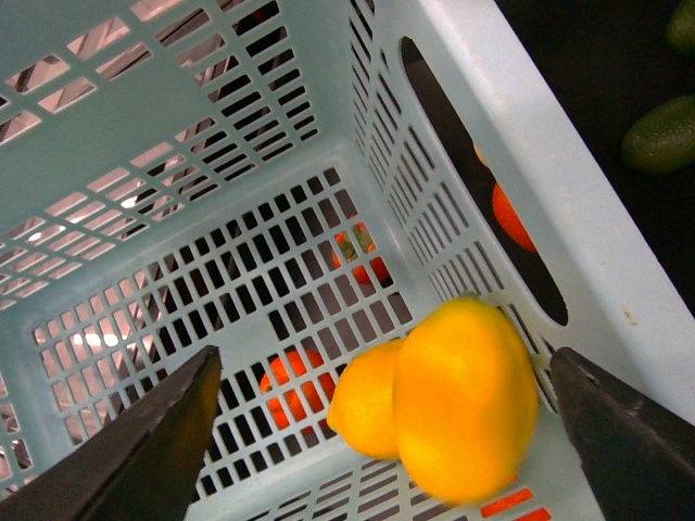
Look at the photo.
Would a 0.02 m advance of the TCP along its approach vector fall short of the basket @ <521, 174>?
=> yes
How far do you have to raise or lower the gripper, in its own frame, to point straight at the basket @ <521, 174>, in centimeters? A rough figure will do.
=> up 3 cm
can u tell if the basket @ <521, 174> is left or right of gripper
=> right
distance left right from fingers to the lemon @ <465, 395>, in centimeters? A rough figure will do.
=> right 4 cm
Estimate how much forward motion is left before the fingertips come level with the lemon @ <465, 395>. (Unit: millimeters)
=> 47 mm
